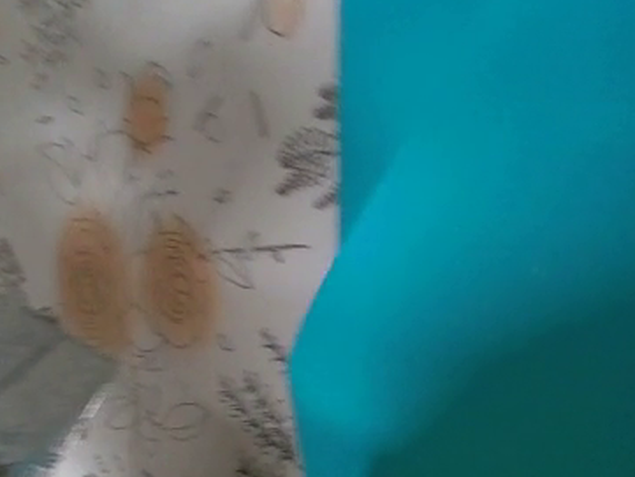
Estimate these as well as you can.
* **the paper seen at (613,229) distance from viewpoint:** 2.5 in
* **the spot at pixel (102,32) distance from viewpoint:** 6.5 in
* **the spot at pixel (419,462) distance from viewpoint:** 3.1 in
* **the spot at pixel (535,243) distance from viewpoint:** 2.7 in
